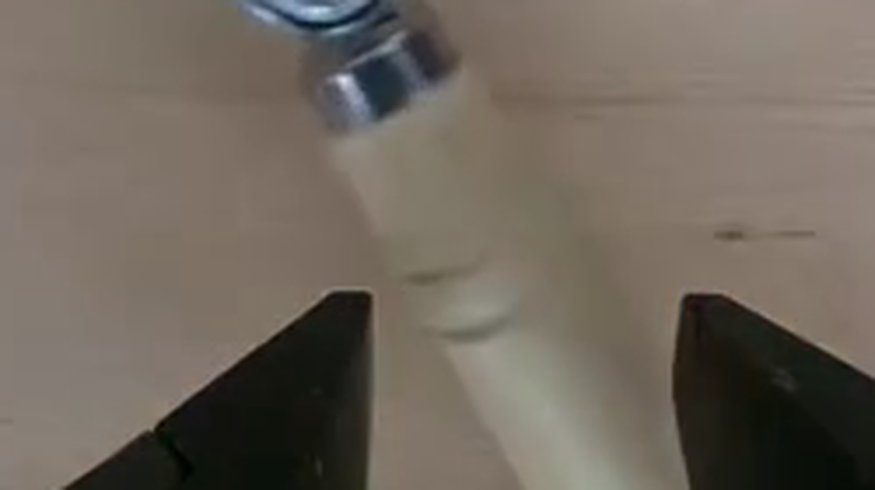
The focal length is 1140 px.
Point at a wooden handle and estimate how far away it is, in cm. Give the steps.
Position in the image: (512, 295)
Edges: (516, 470), (645, 392)
Apparent size = √((645 - 516)² + (470 - 392)²) = 151 px
Physical size ≈ 1.7 cm
Distance = focal length · physical size / apparent size = 1140 · 1.7 / 151 = 12.8 cm
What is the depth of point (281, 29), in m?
0.127
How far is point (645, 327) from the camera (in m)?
0.137
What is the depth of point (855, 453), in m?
0.072
